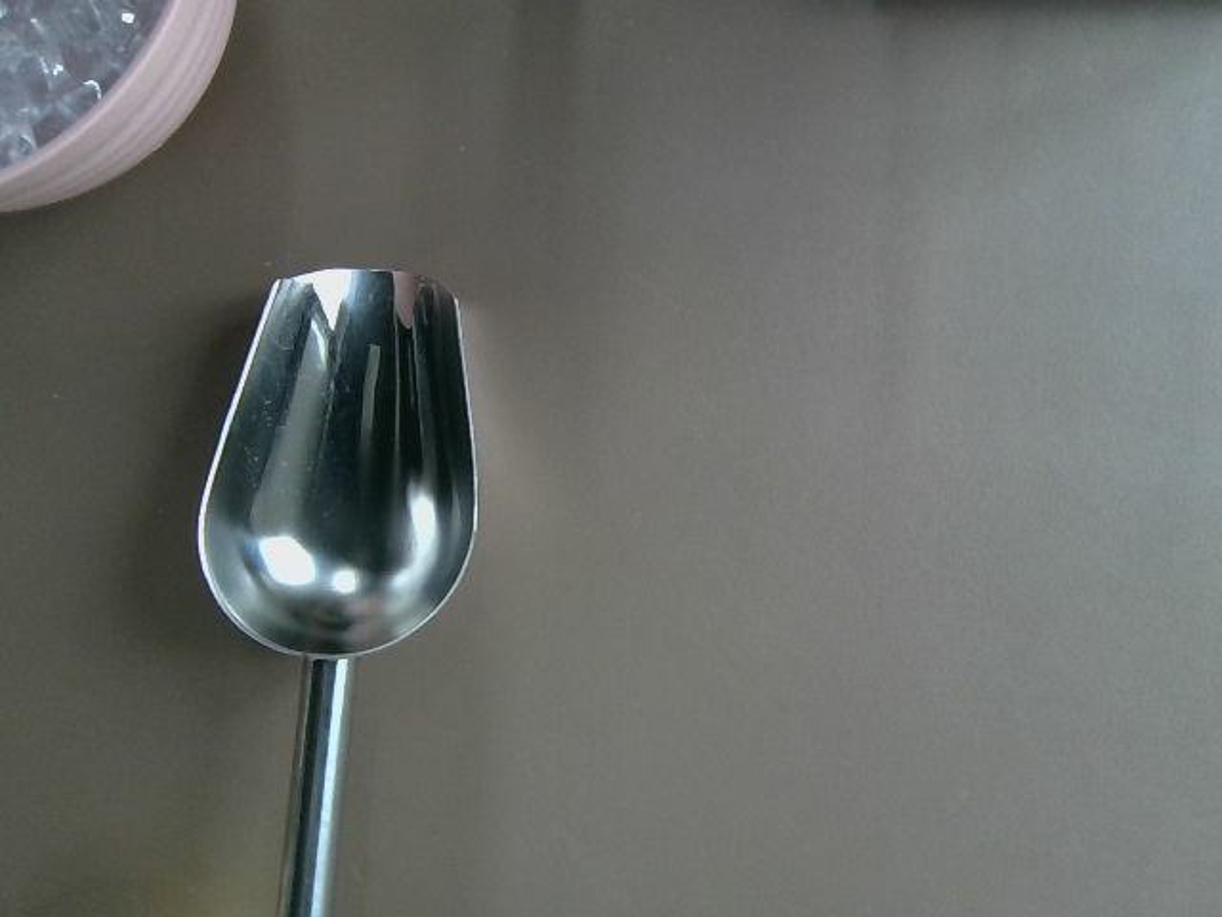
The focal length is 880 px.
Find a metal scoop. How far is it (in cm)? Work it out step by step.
Location: (337, 514)
Opposite edges: (201, 554), (428, 618)
Span in pixels = sqrt((428 - 201)**2 + (618 - 554)**2) = 236 px
Real span ~ 8.4 cm
Depth = focal length * real span / span in pixels = 880 * 8.4 / 236 = 31.3 cm
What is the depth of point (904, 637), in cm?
35.7
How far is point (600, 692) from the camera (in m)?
0.357
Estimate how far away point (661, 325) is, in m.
0.355
